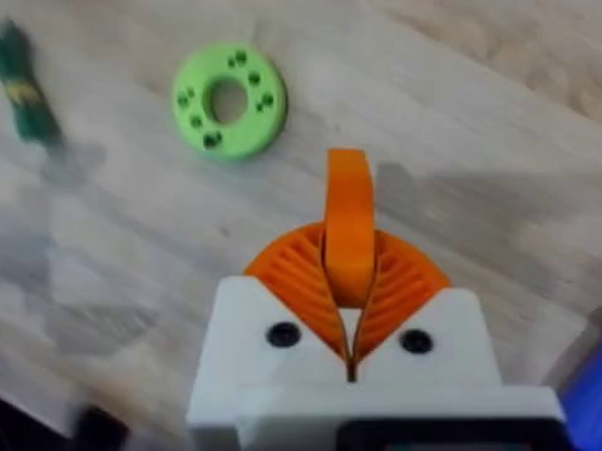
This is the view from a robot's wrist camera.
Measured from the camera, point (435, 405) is eleven centimetres away.
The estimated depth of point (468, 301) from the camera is fifteen centimetres.
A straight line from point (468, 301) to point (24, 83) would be forty centimetres long.
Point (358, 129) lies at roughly thirty-seven centimetres from the camera.
